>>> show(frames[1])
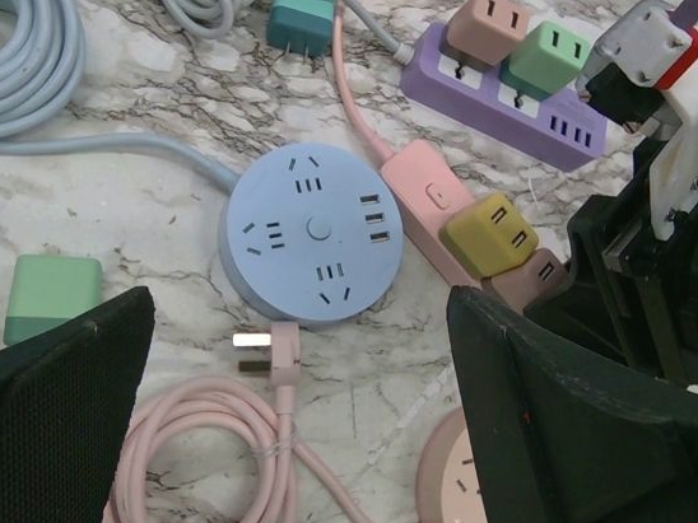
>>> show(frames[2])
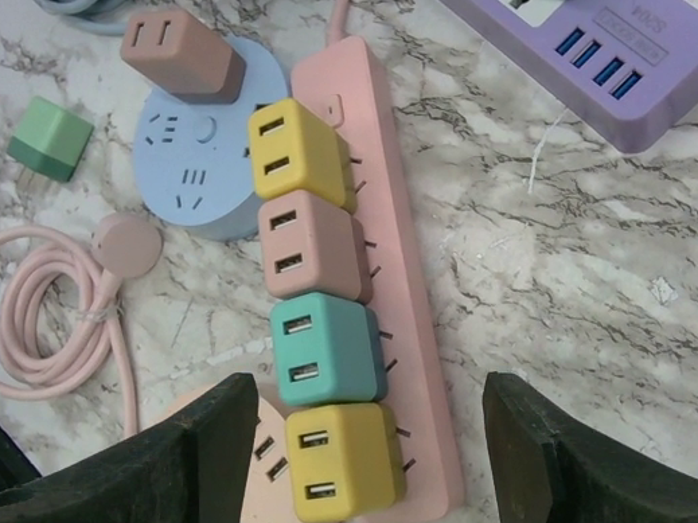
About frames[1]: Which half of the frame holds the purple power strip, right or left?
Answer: right
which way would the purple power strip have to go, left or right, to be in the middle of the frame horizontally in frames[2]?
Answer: left
